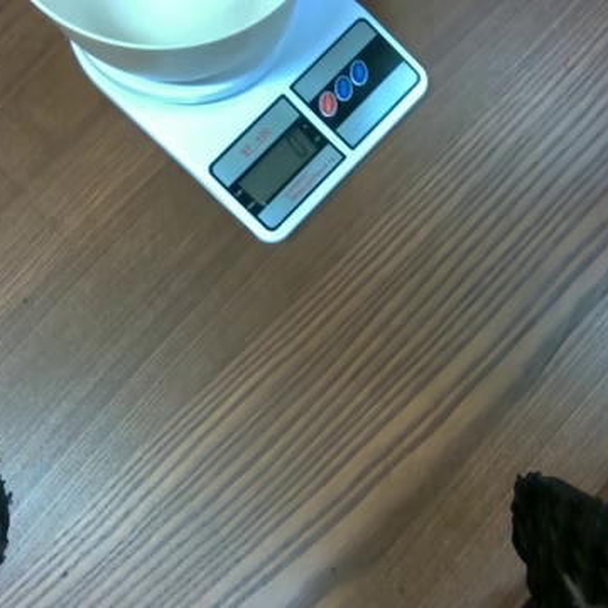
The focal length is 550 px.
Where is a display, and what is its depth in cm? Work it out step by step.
Pixel: (293, 151)
Edges: (250, 193), (308, 135)
Size in the image = √((308 - 250)² + (193 - 135)²) = 82 px
True size ≈ 5.1 cm
Distance = focal length × true size / size in the image = 550 × 5.1 / 82 = 34.2 cm
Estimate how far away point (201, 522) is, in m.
0.33
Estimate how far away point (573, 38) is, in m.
0.37
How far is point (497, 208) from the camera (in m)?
0.35
